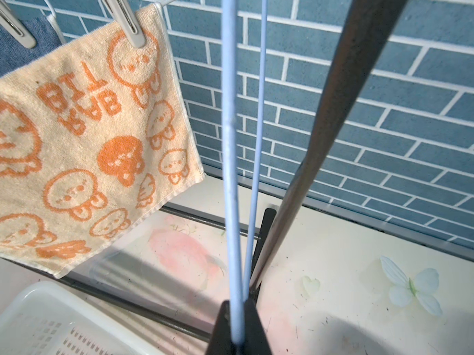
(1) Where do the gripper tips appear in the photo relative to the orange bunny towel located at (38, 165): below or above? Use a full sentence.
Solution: In the photo, the gripper tips are below the orange bunny towel located at (38, 165).
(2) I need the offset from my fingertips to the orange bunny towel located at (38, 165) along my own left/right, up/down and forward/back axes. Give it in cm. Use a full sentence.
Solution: Expressed in the hand's own frame, the displacement to the orange bunny towel is 17.3 cm left, 0.6 cm up and 12.2 cm forward.
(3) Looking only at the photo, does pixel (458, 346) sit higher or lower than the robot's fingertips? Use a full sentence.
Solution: Pixel (458, 346) is lower in the photo.
